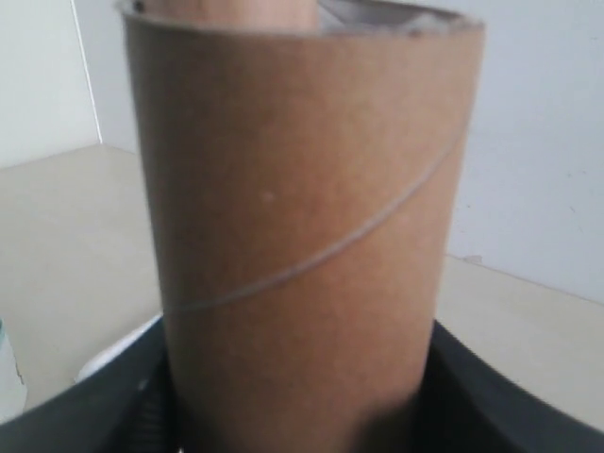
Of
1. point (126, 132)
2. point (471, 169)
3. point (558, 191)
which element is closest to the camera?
point (558, 191)

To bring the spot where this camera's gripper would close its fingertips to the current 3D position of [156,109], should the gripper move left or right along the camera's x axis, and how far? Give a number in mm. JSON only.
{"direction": "left", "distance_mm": 18}

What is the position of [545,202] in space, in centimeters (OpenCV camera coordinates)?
(24.1, -0.3, 46.1)

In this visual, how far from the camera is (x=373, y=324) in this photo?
2.73 inches

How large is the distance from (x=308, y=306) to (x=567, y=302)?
19.02 inches

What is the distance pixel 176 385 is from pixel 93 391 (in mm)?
19

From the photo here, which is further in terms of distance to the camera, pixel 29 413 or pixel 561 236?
pixel 561 236

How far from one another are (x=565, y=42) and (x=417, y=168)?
42.7 cm

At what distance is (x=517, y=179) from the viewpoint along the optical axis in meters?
0.471

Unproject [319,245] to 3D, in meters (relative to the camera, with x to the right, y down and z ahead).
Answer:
(0.002, 0.005, 0.061)

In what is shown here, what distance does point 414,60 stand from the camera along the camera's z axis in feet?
0.184

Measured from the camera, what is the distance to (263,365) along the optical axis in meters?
0.069

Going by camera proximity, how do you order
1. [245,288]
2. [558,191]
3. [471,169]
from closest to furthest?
[245,288] → [558,191] → [471,169]

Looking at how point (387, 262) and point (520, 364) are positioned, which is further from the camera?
point (520, 364)

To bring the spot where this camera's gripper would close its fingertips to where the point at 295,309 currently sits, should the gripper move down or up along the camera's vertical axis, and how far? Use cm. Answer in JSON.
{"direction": "up", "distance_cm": 1.8}

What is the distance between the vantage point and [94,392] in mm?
73

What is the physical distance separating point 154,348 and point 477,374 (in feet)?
0.194

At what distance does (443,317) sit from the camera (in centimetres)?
44.9

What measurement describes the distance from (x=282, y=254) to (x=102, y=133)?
1.038 meters

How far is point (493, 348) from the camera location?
16.00 inches

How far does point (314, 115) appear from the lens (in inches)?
2.14

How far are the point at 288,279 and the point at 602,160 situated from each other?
448mm

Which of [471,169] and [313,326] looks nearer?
[313,326]

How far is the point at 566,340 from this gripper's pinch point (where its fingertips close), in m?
0.384

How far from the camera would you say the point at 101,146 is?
3.357ft

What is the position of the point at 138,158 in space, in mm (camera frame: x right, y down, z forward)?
(-329, -97, 946)

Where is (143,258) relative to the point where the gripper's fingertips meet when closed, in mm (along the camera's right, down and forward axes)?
(-193, 33, 457)
